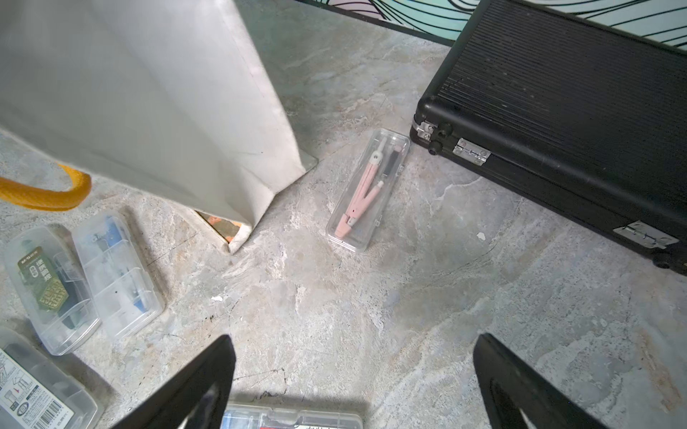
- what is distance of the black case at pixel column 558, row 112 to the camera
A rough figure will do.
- The camera is 24 cm from the black case at pixel column 558, row 112.
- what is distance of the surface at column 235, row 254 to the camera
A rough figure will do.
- The camera is 26 cm from the surface at column 235, row 254.
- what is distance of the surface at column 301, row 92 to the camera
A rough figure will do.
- The camera is 34 cm from the surface at column 301, row 92.
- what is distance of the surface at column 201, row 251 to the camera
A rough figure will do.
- The camera is 26 cm from the surface at column 201, row 251.
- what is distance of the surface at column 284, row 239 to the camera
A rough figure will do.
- The camera is 26 cm from the surface at column 284, row 239.
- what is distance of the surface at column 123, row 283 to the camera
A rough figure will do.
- The camera is 23 cm from the surface at column 123, row 283.
